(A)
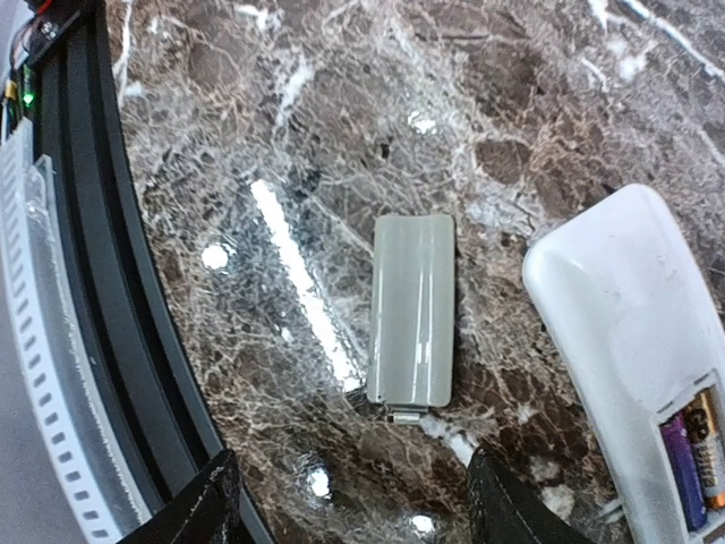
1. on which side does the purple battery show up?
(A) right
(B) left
A
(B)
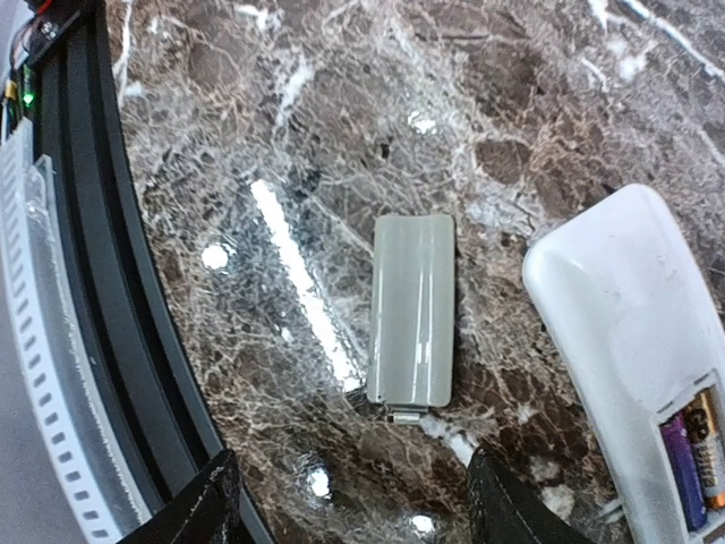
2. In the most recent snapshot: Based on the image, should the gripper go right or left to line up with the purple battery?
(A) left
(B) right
B
